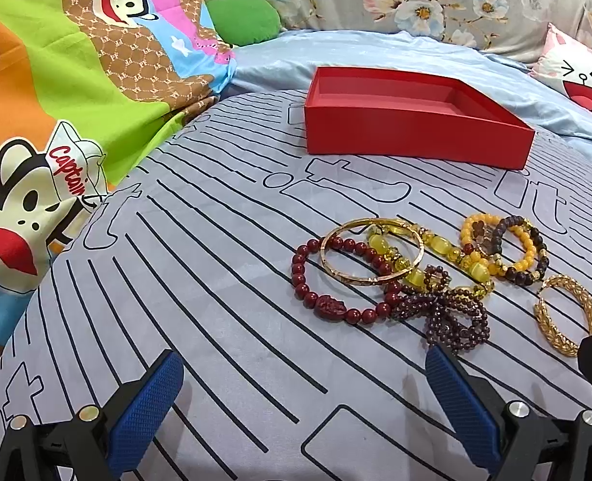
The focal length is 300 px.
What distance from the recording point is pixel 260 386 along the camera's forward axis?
0.405 ft

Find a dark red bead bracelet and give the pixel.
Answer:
(340, 286)

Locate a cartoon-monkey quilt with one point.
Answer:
(36,117)

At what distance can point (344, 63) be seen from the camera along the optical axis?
0.520 m

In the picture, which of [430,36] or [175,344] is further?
[430,36]

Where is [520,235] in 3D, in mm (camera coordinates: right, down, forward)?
(171, -7, 181)

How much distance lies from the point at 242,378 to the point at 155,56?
0.549 m

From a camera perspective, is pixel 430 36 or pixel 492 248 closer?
pixel 492 248

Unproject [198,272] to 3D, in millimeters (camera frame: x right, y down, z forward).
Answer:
(-61, 19, 178)

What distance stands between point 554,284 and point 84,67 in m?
0.585

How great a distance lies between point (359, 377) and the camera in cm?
12.3

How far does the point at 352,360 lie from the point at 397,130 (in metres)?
0.209

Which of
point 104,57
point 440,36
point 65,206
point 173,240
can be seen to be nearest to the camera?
point 173,240

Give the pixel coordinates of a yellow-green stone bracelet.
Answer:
[432, 262]

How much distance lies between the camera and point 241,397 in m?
0.120

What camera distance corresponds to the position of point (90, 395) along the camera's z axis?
0.115m

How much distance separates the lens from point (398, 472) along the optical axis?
0.088 m

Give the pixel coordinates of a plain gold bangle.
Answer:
[371, 255]

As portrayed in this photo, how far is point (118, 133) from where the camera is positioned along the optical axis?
1.053 ft

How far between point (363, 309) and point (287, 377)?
5.4cm

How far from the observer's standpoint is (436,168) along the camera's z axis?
0.253 m
